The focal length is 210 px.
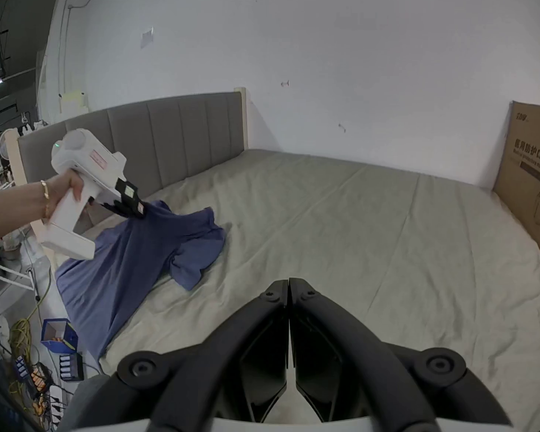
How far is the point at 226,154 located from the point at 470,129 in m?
1.239

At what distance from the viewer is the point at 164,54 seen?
1.352m

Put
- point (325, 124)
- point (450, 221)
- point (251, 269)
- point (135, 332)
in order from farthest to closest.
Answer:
1. point (325, 124)
2. point (450, 221)
3. point (251, 269)
4. point (135, 332)

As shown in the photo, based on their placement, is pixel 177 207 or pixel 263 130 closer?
pixel 177 207

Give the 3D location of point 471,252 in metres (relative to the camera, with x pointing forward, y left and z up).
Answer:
(0.397, -0.553, -0.125)

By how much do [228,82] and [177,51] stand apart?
68.6cm

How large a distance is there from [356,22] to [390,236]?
1.006 metres

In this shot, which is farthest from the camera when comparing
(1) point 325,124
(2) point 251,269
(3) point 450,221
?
(1) point 325,124

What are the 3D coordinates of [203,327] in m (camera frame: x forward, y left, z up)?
(0.320, 0.116, -0.191)

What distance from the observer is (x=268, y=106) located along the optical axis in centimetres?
113.9

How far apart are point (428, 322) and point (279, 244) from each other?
371 millimetres

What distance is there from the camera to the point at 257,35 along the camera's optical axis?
3.070 ft

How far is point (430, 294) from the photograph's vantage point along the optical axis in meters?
0.330

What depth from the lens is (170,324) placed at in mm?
316

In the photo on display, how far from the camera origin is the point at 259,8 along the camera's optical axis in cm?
83.3

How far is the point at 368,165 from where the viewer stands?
100.1 cm

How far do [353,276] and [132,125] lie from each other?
2.607 feet

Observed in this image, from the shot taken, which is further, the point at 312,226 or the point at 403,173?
the point at 403,173

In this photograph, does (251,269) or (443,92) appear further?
(443,92)

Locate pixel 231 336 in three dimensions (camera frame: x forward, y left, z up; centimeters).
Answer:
(6.5, 1.4, -4.2)

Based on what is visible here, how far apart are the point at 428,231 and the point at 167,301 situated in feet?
2.250

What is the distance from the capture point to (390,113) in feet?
2.673

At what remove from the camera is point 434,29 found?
1.553 ft
